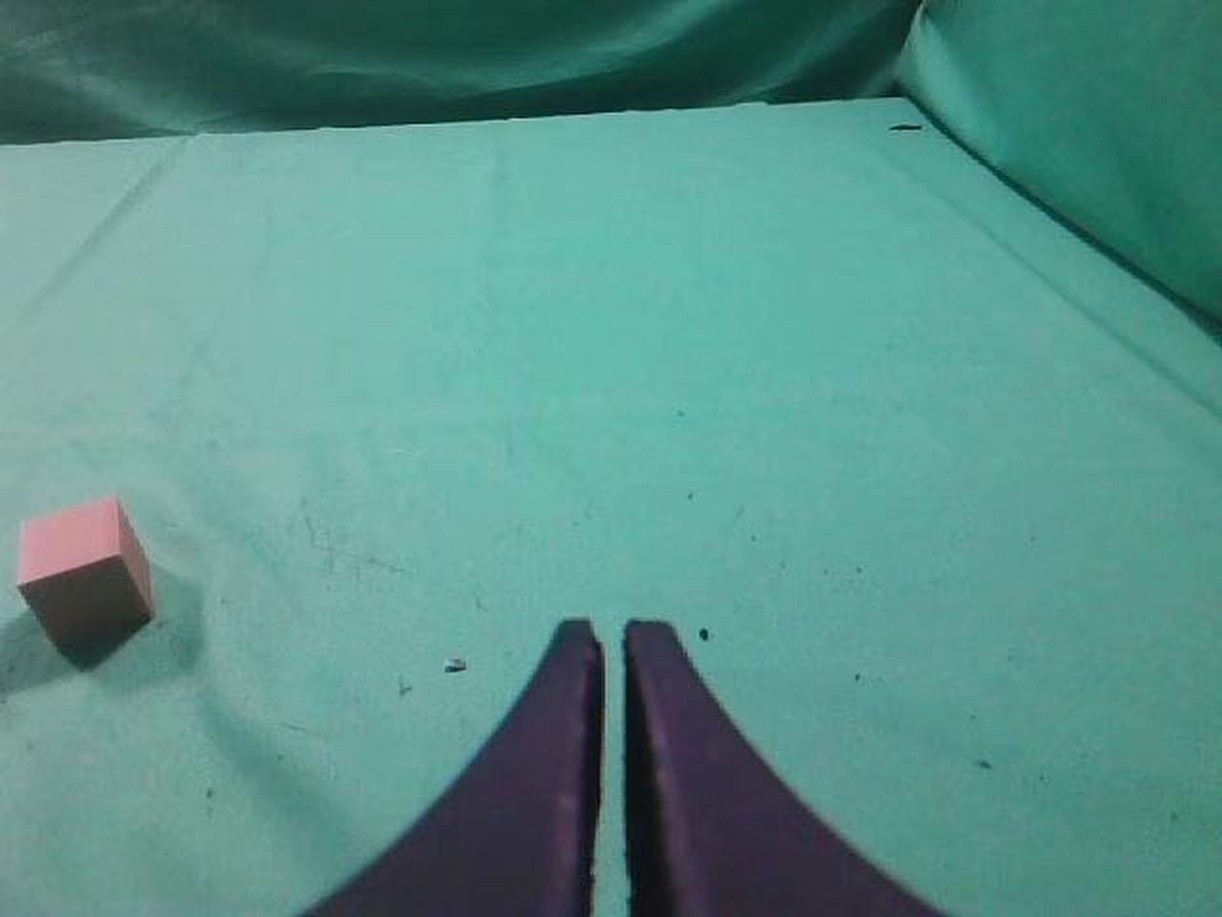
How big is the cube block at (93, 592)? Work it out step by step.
Actual span ≈ 4.8 cm
Edges: (54, 513), (119, 643)
Apparent span = √((119 - 54)² + (643 - 513)²) = 145 px
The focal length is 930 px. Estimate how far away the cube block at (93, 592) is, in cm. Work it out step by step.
Distance = focal length × actual span / apparent span = 930 × 4.8 / 145 = 30.8 cm
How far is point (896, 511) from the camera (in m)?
0.34
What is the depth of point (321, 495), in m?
0.36
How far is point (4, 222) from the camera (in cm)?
59.6
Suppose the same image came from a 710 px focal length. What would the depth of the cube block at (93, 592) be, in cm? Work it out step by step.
Distance = focal length × actual span / apparent span = 710 × 4.8 / 145 = 23.5 cm
